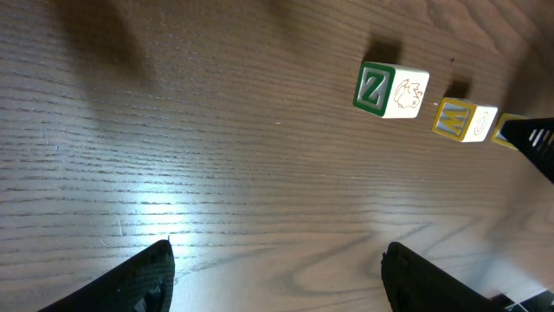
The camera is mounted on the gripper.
<question>Is the width of the green-faced cube seen at (391, 87) above 0.07 metres? True or false?</question>
<answer>False.</answer>
<question>Can you tell how far the green-faced cube seen at (391, 87) is from the camera?</question>
<answer>Maybe 0.164 metres.</answer>
